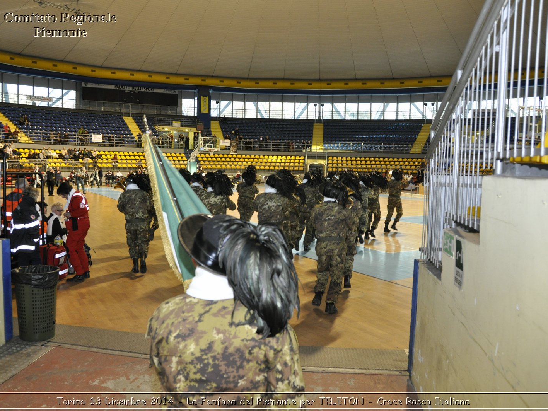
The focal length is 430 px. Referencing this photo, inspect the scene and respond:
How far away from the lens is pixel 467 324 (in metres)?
2.17

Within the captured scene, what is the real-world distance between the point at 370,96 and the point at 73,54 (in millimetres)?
23053

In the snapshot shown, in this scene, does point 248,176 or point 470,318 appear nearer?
point 470,318

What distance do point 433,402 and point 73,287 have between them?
16.2 ft

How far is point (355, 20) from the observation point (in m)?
24.5

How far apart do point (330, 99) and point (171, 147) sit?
49.7 ft

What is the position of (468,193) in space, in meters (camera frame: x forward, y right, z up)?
(2.57, 1.16, 0.07)

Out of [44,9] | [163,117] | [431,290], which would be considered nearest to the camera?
[431,290]

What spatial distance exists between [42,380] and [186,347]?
2528mm

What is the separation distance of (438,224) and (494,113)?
0.83 m

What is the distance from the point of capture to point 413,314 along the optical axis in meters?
3.49

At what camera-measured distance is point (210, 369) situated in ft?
4.70

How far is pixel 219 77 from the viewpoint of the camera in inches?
1299

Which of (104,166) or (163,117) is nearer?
(104,166)

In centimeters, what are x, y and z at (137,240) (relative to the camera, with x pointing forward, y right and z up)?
(668, -217, -56)

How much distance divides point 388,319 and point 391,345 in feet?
2.40

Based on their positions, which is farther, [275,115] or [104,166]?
[275,115]

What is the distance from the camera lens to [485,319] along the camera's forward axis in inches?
75.7

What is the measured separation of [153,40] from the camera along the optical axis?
2725 cm

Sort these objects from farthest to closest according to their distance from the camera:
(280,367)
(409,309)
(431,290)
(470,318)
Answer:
(409,309), (431,290), (470,318), (280,367)

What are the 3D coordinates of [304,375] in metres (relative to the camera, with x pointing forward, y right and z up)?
(3.47, 0.25, -1.38)

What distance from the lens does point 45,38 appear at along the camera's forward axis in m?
25.7

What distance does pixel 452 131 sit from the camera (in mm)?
3018
